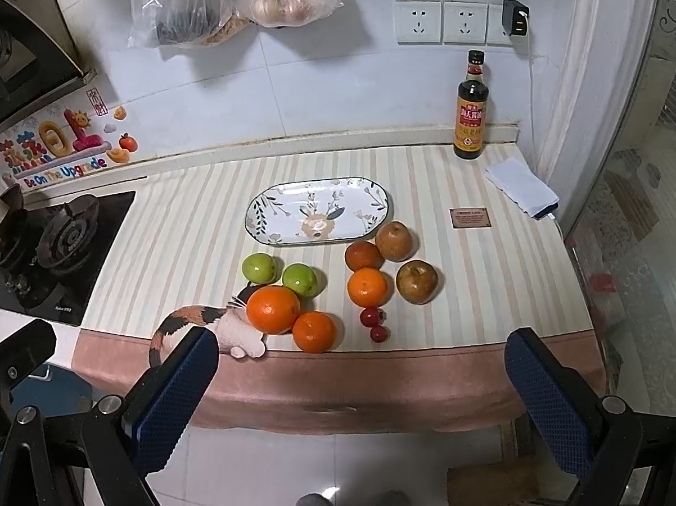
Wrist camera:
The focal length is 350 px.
Question: With x growing to the right, is centre_x minus the small card at [471, 218]'s x greater than zero?
Answer: No

Question: With y pointing up, when moving the mouse from the sauce bottle at [471, 108] to the small card at [471, 218], is the vertical offset negative or positive?
Answer: Negative

